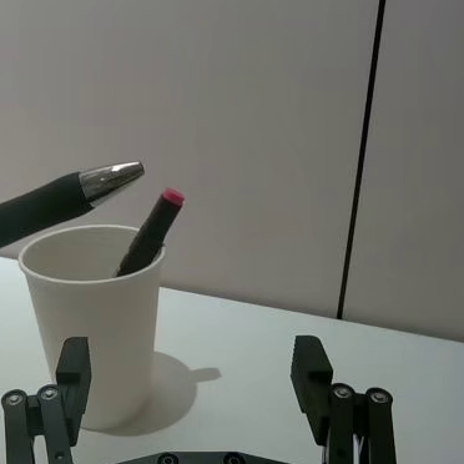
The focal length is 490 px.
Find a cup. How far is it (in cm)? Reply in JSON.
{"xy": [79, 299], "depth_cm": 26.1}
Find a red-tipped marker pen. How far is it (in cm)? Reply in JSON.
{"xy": [149, 241], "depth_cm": 29.6}
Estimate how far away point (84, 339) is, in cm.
16.5
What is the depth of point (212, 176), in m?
0.437
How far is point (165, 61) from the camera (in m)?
0.413
